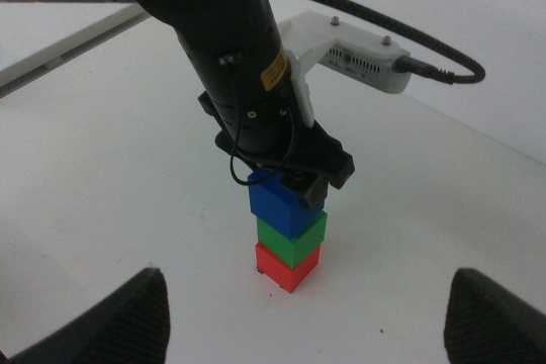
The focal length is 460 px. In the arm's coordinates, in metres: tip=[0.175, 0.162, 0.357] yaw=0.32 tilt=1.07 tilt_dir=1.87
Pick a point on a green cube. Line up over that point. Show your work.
Green cube: at (304, 244)
Going straight down, the gripper lands: below the image
Gap right in the image ≈ 0.022 m
Gap up in the image ≈ 0.191 m
Image right, in the arm's axes = (cos(yaw), sin(yaw)) = (cos(0.32), sin(0.32)) = (0.949, 0.315)
Image up, in the arm's axes = (-sin(yaw), cos(yaw)) = (-0.315, 0.949)
Move = gap right * image right + gap up * image up = 0.022 * (0.949, 0.315) + 0.191 * (-0.315, 0.949) = (-0.039, 0.188) m
New position = tip + move = (0.175, 0.162) + (-0.039, 0.188) = (0.136, 0.350) m
Length of the move = sqrt((-0.039)^2 + 0.188^2) = 0.192 m
Lined up already (within 0.02 m)? 0.192 >= 0.02, so no
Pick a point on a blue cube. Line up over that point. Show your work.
Blue cube: at (285, 205)
Going straight down, the gripper lands: below the image
Gap right in the image ≈ 0.000 m
Gap up in the image ≈ 0.179 m
Image right, in the arm's axes = (cos(yaw), sin(yaw)) = (cos(0.32), sin(0.32)) = (0.949, 0.315)
Image up, in the arm's axes = (-sin(yaw), cos(yaw)) = (-0.315, 0.949)
Move = gap right * image right + gap up * image up = 0.000 * (0.949, 0.315) + 0.179 * (-0.315, 0.949) = (-0.056, 0.170) m
New position = tip + move = (0.175, 0.162) + (-0.056, 0.170) = (0.119, 0.332) m
Length of the move = sqrt((-0.056)^2 + 0.170^2) = 0.179 m
Lined up already (within 0.02 m)? 0.179 >= 0.02, so no
